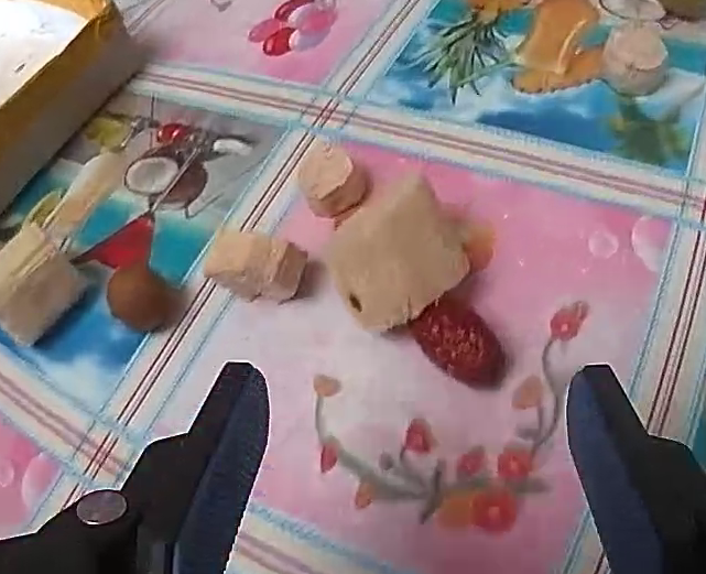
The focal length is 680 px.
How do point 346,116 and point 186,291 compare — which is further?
point 346,116

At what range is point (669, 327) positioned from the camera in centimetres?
18.0

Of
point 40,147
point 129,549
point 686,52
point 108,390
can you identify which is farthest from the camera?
point 40,147

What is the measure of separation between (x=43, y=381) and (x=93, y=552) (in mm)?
163

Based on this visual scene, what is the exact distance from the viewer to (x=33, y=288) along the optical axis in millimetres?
211

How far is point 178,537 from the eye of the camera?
0.256 feet

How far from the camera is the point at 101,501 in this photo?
0.269ft

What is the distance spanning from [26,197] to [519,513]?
0.766 ft

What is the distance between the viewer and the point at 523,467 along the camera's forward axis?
0.17 meters

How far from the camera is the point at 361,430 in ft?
0.61

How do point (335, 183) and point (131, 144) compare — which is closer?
point (335, 183)

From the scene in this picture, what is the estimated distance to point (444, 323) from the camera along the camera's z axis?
0.18 metres

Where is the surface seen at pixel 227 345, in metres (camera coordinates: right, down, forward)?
(-0.039, 0.019, 0.210)

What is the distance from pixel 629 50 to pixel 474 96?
0.203 ft

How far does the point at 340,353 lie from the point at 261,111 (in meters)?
0.12

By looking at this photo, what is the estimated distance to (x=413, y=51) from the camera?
0.27 metres

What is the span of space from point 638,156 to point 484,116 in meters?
0.06

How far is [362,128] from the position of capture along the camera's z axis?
247 mm

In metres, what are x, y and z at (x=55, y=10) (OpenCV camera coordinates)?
(-0.162, -0.141, 0.315)

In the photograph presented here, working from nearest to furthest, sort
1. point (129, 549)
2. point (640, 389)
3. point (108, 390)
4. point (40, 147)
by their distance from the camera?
point (129, 549) < point (640, 389) < point (108, 390) < point (40, 147)

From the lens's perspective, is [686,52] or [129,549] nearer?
[129,549]

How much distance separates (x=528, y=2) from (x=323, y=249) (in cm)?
15.1

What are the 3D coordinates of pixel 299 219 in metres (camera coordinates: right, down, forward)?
(-0.019, -0.023, 0.230)
